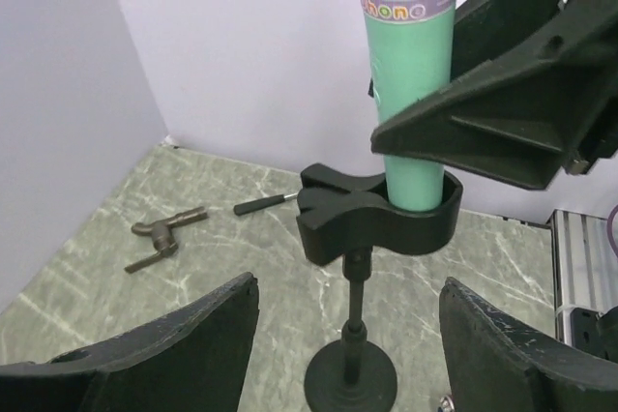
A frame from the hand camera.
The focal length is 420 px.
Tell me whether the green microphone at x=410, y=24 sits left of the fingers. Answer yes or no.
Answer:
no
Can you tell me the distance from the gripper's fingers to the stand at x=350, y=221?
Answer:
0.092 m
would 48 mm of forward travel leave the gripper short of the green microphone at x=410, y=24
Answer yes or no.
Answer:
yes
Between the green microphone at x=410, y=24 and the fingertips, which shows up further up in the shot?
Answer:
the green microphone at x=410, y=24
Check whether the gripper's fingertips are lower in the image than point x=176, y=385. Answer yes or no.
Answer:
no
